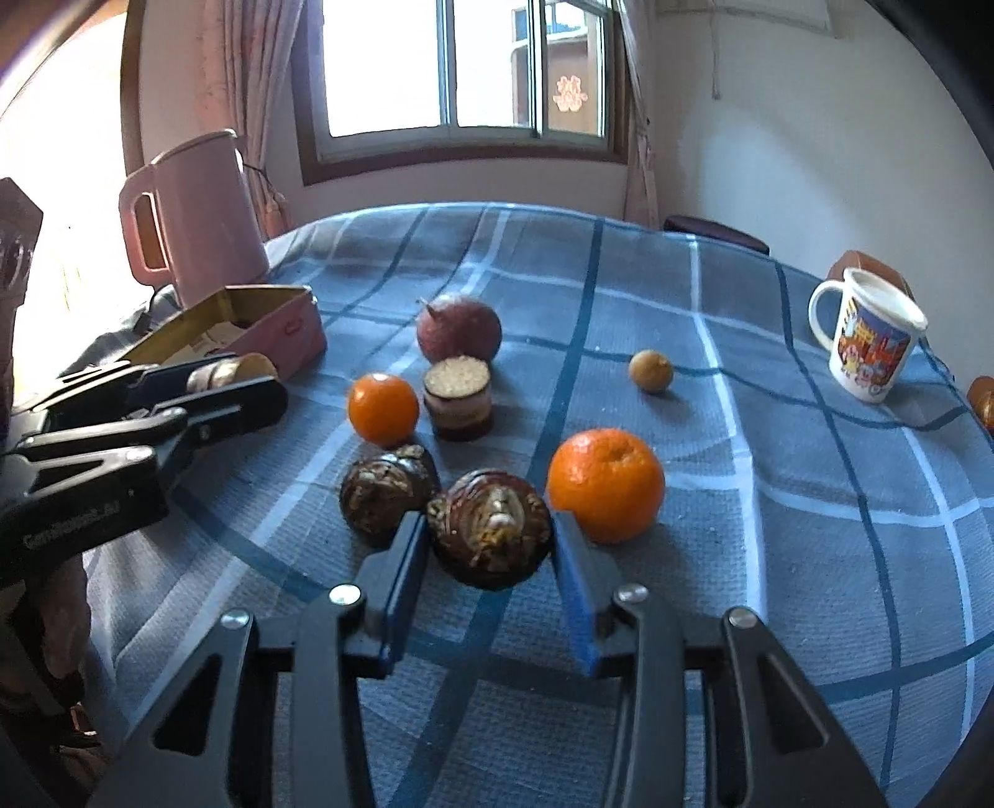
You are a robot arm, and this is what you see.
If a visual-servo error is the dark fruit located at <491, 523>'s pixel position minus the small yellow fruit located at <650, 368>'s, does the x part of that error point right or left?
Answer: left
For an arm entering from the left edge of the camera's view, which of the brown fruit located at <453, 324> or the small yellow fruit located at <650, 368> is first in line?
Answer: the brown fruit
